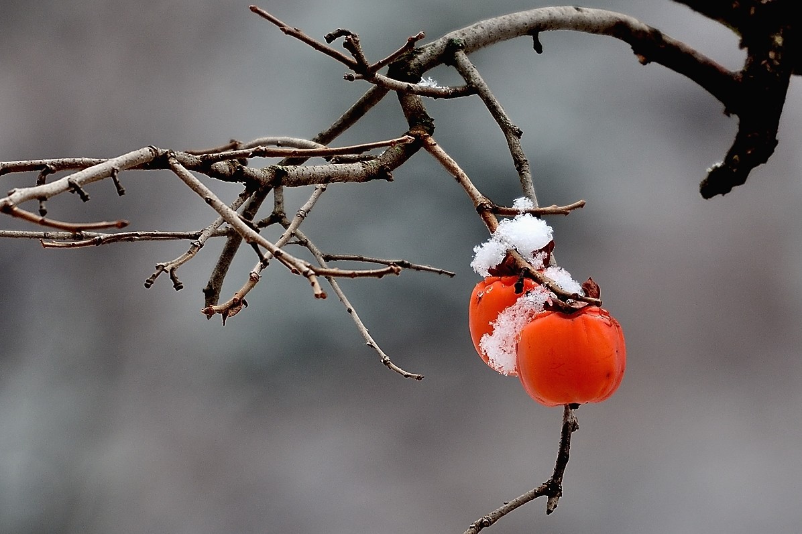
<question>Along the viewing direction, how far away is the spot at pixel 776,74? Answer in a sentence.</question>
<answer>The z-distance from the camera to the spot at pixel 776,74 is 58.9 centimeters.</answer>
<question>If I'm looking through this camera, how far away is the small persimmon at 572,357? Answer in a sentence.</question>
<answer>From where the picture was taken, the small persimmon at 572,357 is about 42.8 centimeters away.</answer>
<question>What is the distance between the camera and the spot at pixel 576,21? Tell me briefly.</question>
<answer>The spot at pixel 576,21 sits 57.8 centimeters from the camera.</answer>
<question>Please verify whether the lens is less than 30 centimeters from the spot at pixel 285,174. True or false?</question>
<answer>False.</answer>
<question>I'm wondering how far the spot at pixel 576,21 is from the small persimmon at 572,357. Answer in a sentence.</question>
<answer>Taking depth into account, the small persimmon at 572,357 and the spot at pixel 576,21 are 25.3 centimeters apart.</answer>
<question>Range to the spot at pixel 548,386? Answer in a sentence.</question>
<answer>Along the camera's viewing axis, the spot at pixel 548,386 is 43.5 centimeters out.</answer>
